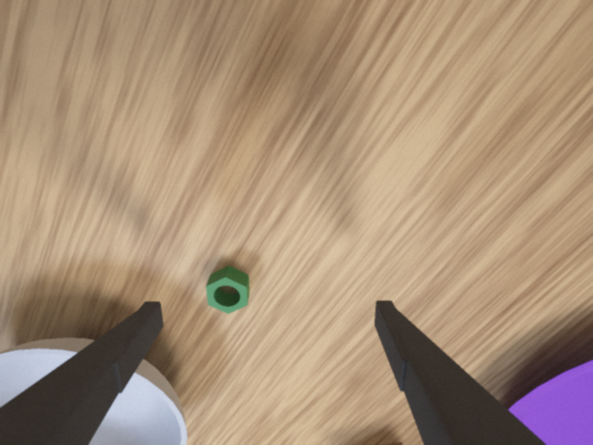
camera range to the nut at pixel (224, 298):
17 cm
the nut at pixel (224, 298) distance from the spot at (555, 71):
17 cm
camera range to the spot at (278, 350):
19 cm
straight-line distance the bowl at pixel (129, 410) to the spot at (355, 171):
20 cm
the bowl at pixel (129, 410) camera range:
21 cm
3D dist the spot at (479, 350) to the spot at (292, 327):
11 cm
